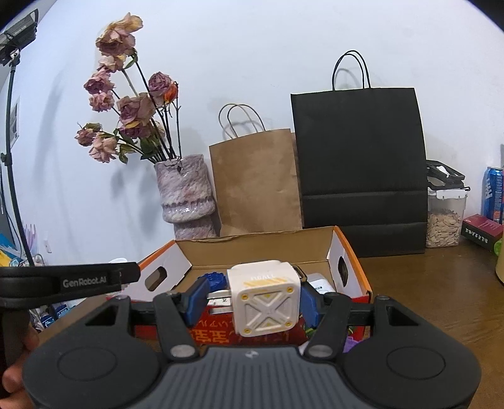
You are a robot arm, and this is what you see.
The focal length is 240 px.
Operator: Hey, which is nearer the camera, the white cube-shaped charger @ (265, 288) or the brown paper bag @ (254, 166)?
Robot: the white cube-shaped charger
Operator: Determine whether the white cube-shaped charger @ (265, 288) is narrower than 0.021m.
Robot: no
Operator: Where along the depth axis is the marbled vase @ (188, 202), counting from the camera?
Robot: 0.52m
